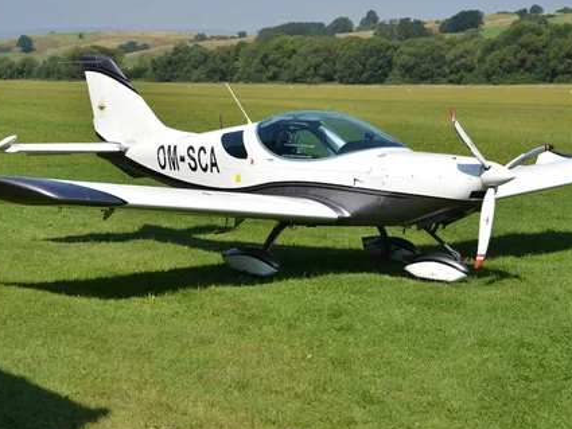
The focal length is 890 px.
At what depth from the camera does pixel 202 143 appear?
38.4 feet

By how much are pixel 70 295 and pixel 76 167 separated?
12.1 metres

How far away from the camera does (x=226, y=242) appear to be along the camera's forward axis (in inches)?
492

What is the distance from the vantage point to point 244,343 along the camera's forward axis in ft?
25.5

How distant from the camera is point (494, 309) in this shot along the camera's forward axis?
29.2 ft

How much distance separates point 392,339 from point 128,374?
94.4 inches

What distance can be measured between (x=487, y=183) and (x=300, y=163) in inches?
89.6

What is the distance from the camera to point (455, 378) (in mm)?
6944

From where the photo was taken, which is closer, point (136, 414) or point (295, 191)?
point (136, 414)

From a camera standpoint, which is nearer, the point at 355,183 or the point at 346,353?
the point at 346,353

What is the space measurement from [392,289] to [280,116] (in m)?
2.66

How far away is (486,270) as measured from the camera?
10700 mm

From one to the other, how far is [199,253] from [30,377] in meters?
5.06

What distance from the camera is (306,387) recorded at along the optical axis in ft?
21.9

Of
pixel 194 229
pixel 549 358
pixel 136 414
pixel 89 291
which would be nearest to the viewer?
pixel 136 414

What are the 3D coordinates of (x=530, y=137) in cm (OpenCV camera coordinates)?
(891, -279, 3212)

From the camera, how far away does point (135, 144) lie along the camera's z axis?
13017 mm

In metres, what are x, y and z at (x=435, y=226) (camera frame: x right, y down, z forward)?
(1.78, 0.14, 10.58)

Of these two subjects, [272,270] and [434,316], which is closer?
[434,316]

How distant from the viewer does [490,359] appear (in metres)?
7.39

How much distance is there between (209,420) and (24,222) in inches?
325

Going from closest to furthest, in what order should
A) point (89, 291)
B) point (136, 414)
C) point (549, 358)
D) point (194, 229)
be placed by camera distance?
point (136, 414)
point (549, 358)
point (89, 291)
point (194, 229)

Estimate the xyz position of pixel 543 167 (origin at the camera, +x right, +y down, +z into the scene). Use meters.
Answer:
(3.67, -0.67, 12.61)
